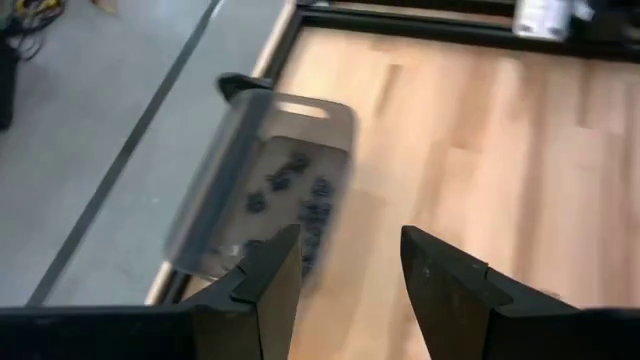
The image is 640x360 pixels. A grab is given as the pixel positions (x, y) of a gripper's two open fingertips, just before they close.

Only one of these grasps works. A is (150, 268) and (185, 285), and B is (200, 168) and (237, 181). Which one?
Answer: B

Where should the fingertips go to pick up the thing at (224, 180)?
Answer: [[203, 301], [225, 253]]

